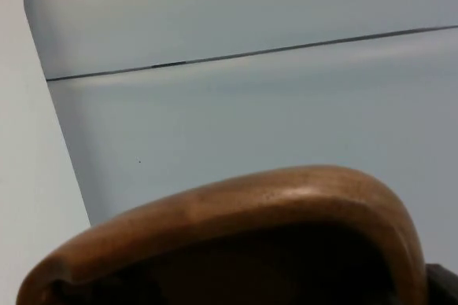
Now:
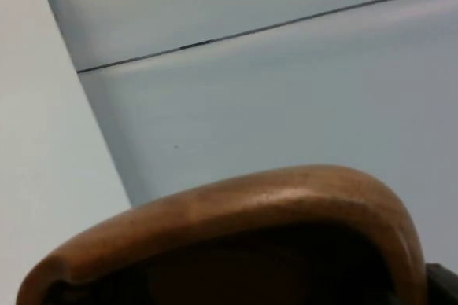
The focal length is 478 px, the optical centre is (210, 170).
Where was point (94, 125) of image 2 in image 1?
[59, 134]
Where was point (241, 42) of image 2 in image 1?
[212, 68]
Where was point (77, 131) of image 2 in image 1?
[41, 139]
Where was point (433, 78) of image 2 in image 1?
[386, 118]
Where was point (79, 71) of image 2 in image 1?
[48, 80]
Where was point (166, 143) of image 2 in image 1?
[130, 158]
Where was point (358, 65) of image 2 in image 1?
[319, 100]
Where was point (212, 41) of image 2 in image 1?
[183, 63]
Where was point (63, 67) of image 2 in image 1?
[33, 75]
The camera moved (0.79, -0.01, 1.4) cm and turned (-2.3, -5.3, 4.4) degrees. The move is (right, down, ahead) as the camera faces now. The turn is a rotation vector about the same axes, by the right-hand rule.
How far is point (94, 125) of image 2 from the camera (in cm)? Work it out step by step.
Match in image 1: (59, 134)
Lens distortion: small
With the camera's turn undone = (59, 134) rotated by (2.3, 5.3, -4.4) degrees = (103, 126)
Shift in x = 103 - 94 = 9 px, too small to triangulate
Estimated depth: about 57.4 cm
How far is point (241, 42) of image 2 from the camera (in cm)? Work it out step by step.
Match in image 1: (212, 68)
Lens distortion: small
With the camera's turn undone = (212, 68) rotated by (2.3, 5.3, -4.4) degrees = (248, 46)
Shift in x = 248 - 241 = 7 px, too small to triangulate
Estimated depth: about 50.2 cm
